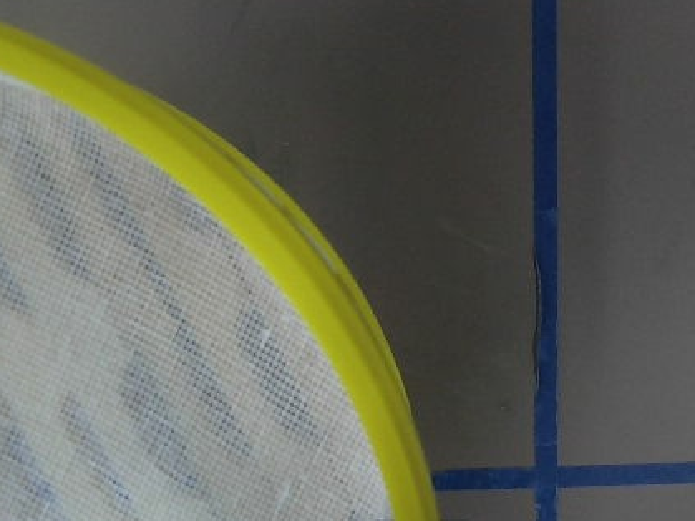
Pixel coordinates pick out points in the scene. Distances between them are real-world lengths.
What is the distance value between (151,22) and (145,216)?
0.195m

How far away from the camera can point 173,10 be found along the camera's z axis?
317 mm

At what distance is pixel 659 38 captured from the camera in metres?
0.315

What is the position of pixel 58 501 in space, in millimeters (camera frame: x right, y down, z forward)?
(-61, 51, 161)

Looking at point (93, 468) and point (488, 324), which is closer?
point (93, 468)

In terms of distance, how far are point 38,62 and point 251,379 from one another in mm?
69

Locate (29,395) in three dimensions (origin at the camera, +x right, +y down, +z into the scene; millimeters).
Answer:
(-66, 28, 159)

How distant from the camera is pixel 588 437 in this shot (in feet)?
1.090

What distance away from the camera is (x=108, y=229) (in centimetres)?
15.1

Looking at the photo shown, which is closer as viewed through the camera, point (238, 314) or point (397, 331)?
point (238, 314)

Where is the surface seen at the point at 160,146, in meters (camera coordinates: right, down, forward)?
(-0.029, -0.018, 0.121)

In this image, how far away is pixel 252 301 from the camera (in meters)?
0.148

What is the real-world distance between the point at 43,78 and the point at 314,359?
6.7 centimetres

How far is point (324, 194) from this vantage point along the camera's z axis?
324 mm

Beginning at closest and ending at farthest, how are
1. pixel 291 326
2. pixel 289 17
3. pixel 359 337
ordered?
pixel 359 337 < pixel 291 326 < pixel 289 17

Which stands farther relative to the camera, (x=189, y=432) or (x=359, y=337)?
(x=189, y=432)

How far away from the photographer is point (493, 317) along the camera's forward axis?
327mm

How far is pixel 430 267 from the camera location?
0.326m

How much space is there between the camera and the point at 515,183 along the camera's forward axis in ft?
1.055

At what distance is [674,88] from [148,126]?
26.2 cm

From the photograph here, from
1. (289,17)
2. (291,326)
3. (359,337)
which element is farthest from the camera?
(289,17)

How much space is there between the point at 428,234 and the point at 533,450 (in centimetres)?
10.6
